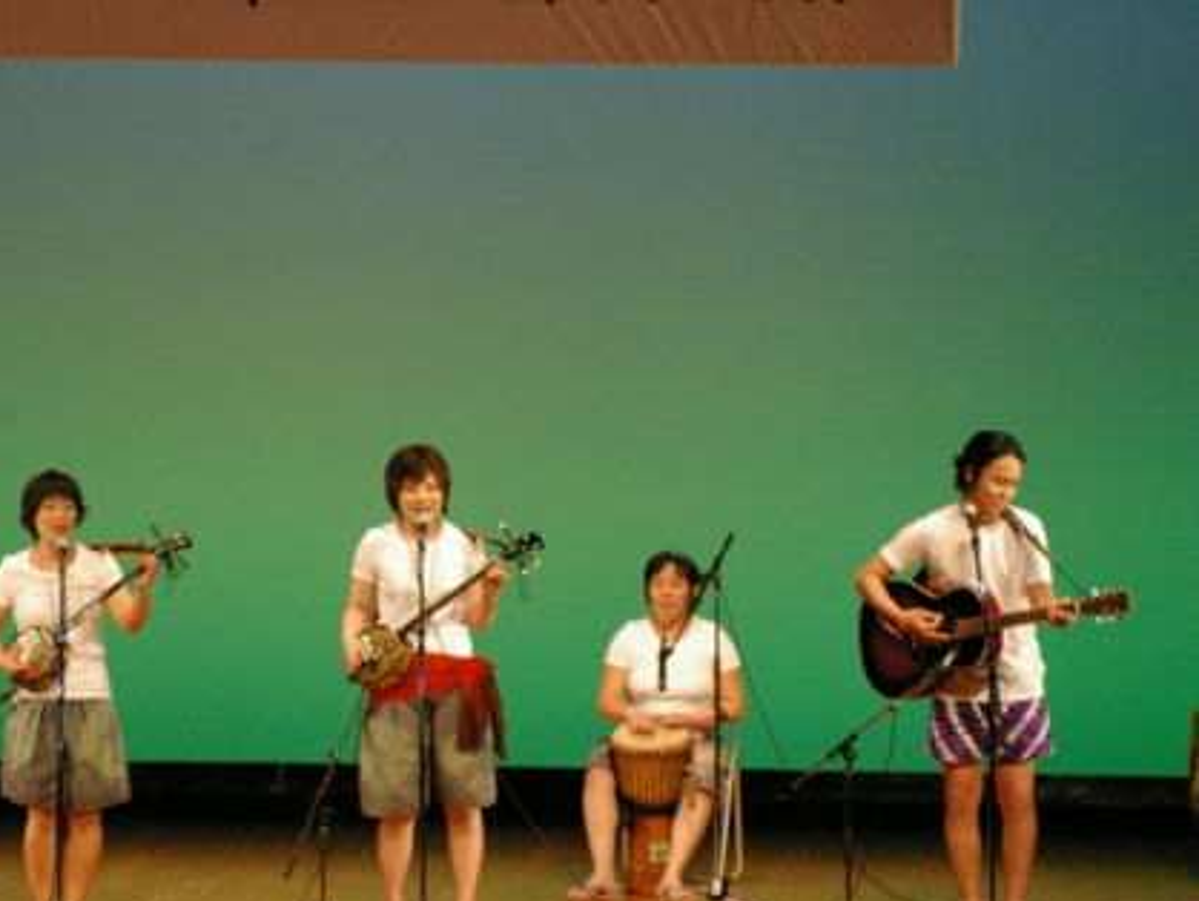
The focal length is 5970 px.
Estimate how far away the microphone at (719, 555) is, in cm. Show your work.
Edges: (734, 533), (703, 585)
Physical size parallel to the image plane ≈ 21.1 cm
Size in pixels = sqrt((734 - 703)^2 + (585 - 533)^2) = 61 px
Distance = focal length * physical size / size in pixels = 5970 * 21.1 / 61 = 2065.0 cm
